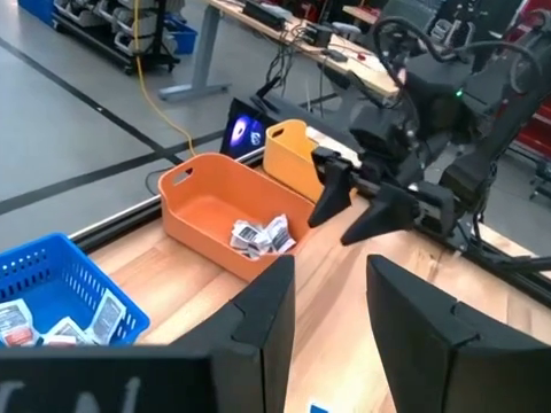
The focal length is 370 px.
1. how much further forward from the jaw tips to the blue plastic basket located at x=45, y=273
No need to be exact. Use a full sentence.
The approach-axis offset between the TCP and the blue plastic basket located at x=45, y=273 is 25 cm.
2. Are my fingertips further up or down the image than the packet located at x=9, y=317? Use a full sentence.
The fingertips are further up in the image.
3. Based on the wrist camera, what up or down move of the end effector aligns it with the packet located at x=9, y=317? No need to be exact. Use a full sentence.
For the arm to point straight at the packet located at x=9, y=317, its up/down shift in the gripper's own frame is 16 cm down.
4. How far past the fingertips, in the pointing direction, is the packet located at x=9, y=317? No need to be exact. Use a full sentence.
The packet located at x=9, y=317 lies ahead of the gripper tips, along the gripper axis, by 20 cm.
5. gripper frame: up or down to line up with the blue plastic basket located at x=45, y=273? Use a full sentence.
To aim directly at the blue plastic basket located at x=45, y=273, the end effector must shift, in its own frame, down.
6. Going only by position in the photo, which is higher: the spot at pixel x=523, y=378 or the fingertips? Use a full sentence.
In the photo, the fingertips appear higher than the spot at pixel x=523, y=378.
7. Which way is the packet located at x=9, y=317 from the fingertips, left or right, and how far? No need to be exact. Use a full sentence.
The horizontal offset in the image from the tool tip to the packet located at x=9, y=317 is 29 cm left.
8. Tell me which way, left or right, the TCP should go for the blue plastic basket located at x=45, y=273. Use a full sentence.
Aligning the TCP with the blue plastic basket located at x=45, y=273 requires a shift to the left.
